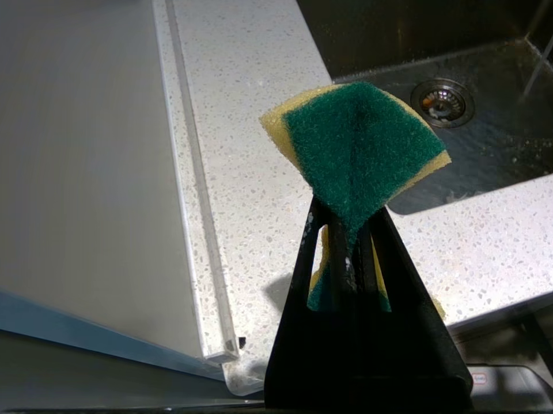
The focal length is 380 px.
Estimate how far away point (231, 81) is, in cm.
41.7
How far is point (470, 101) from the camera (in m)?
0.697
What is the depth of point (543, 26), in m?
0.726
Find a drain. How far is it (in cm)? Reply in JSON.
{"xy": [441, 102], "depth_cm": 69.6}
